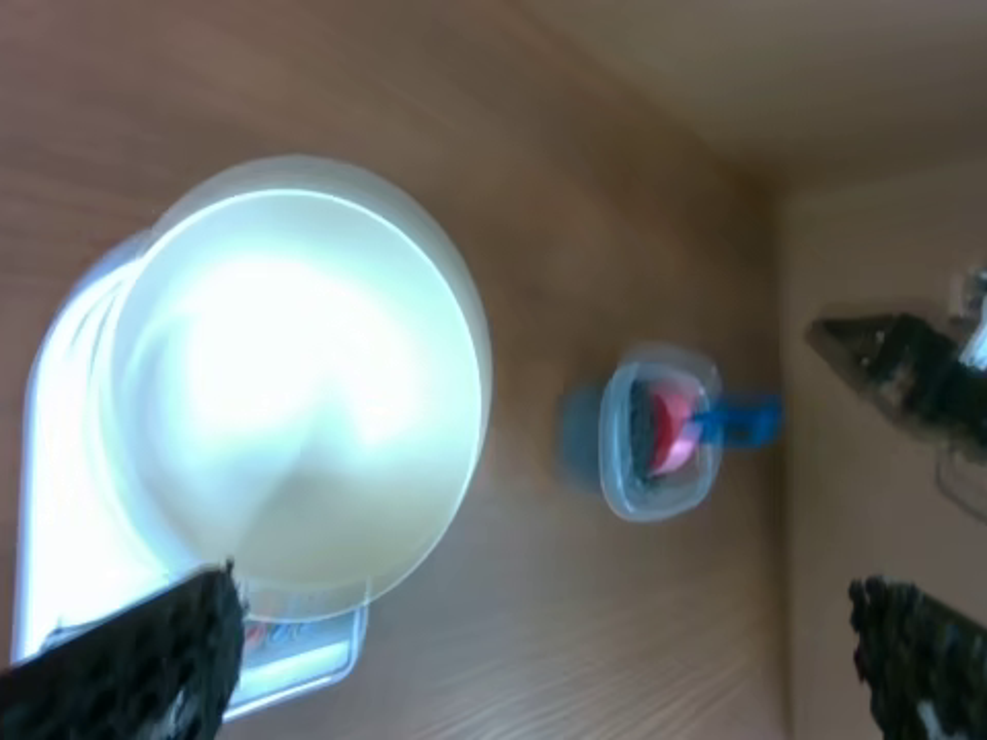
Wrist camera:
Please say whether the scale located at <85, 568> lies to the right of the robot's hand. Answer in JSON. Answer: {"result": false}
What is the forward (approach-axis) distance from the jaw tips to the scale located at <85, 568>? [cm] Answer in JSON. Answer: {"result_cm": 13}
